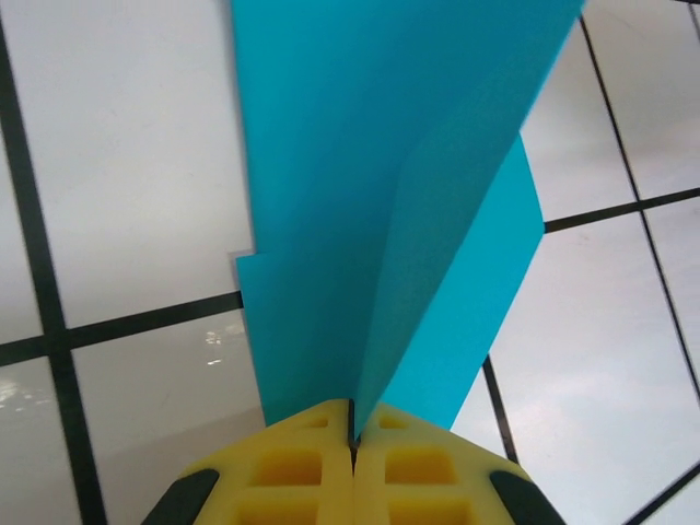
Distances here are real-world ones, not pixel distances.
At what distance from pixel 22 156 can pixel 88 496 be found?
0.066 m

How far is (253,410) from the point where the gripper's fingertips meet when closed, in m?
0.022

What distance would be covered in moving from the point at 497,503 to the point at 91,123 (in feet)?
0.334

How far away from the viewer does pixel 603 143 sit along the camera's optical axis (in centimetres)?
17.0

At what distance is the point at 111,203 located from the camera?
0.090 meters

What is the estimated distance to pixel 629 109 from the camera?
0.183 metres

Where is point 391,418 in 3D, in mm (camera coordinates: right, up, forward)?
(8, -29, 82)

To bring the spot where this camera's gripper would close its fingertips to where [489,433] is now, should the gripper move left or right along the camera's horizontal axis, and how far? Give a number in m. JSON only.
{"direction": "right", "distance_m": 0.038}

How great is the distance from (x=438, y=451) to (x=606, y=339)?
11.0 centimetres

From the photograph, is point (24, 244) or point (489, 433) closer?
point (24, 244)

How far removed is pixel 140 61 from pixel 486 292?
0.356ft

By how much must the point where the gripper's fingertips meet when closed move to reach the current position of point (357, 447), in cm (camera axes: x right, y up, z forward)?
(0.0, 0.4, -2.3)

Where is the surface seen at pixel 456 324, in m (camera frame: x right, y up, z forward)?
(0.031, -0.017, 0.122)

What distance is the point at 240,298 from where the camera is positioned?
0.321 ft

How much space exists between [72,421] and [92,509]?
1.6 cm

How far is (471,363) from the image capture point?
122 millimetres

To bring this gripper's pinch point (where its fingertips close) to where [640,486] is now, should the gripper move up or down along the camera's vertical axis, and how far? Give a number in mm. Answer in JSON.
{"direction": "down", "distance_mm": 40}

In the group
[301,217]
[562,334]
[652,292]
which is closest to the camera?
[301,217]

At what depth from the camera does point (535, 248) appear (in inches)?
5.59

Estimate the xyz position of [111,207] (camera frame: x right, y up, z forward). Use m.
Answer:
(-0.049, 0.012, 0.090)

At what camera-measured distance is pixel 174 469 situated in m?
0.086

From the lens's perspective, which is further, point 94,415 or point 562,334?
point 562,334

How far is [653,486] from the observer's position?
0.481ft

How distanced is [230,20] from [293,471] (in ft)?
0.347

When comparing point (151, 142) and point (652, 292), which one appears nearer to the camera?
point (151, 142)

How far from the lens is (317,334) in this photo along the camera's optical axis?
10.3cm

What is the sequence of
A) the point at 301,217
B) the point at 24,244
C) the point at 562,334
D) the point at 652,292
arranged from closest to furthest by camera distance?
the point at 24,244 → the point at 301,217 → the point at 562,334 → the point at 652,292
